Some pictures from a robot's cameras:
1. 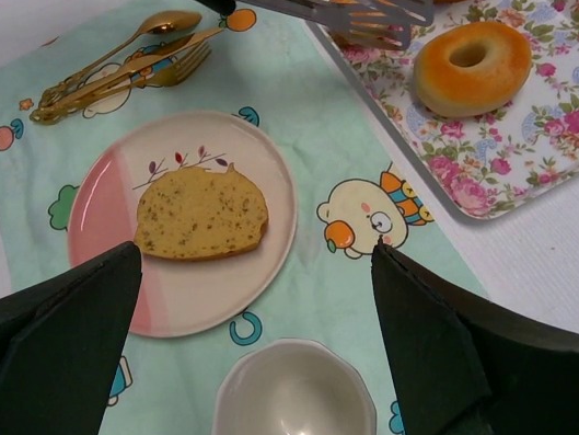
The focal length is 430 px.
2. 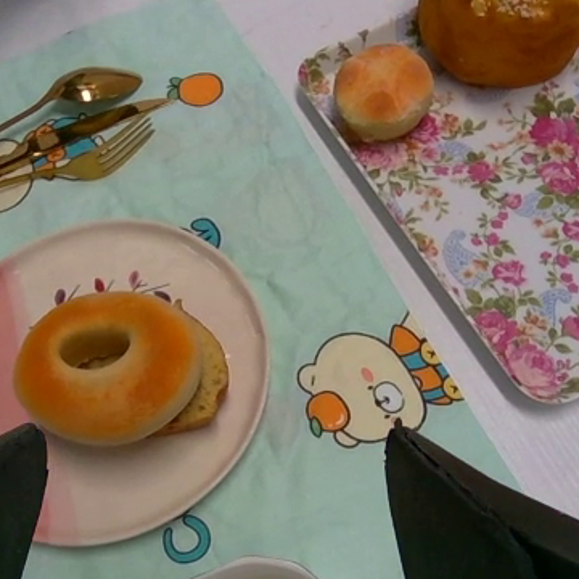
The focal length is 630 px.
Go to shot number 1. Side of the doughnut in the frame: right.
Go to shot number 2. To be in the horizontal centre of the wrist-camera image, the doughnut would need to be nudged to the right.
